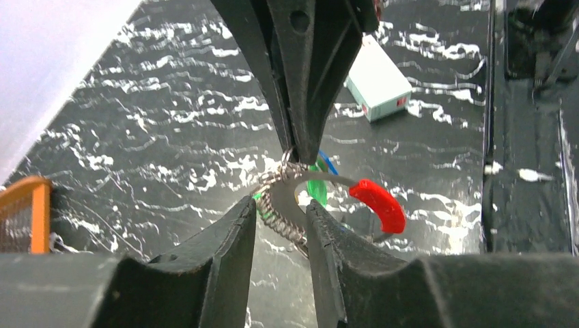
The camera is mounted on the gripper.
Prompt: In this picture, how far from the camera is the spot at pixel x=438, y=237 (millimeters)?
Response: 296mm

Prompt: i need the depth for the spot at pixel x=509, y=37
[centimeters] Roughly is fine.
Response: 38cm

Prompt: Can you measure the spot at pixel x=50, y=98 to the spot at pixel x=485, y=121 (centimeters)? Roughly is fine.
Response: 72cm

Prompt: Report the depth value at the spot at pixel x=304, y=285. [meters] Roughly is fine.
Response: 0.31m

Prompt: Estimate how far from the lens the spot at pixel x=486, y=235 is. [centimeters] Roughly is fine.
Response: 29cm

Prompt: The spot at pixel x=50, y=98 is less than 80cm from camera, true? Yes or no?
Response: yes

